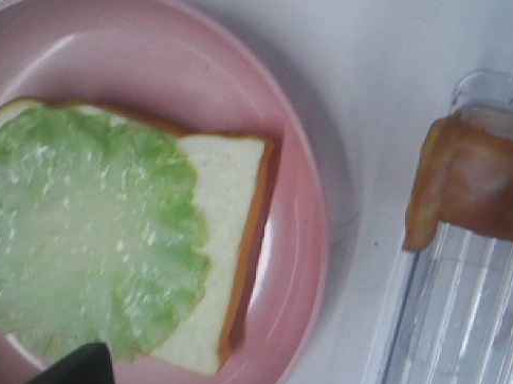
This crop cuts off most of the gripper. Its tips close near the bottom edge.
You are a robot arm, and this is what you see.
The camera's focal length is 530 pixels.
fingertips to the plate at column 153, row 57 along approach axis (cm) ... 16
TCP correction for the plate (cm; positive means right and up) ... (-7, 6)
